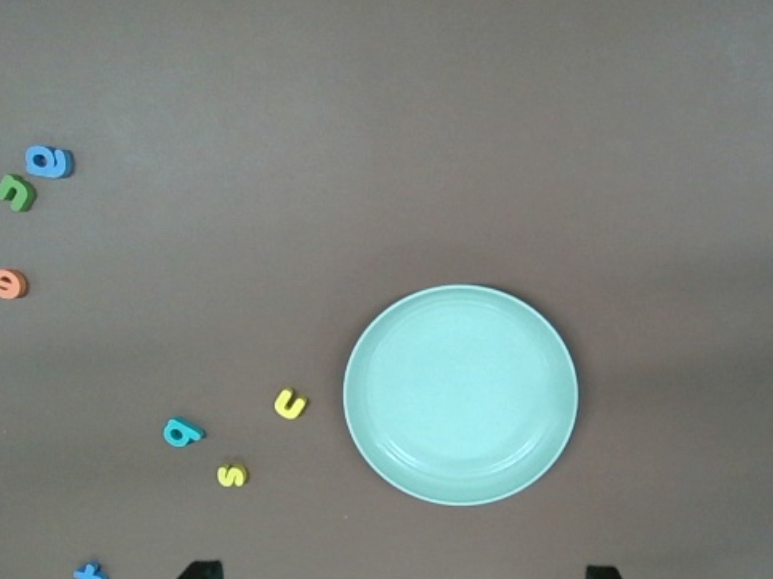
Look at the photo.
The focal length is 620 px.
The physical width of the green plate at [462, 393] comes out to 0.20 metres.
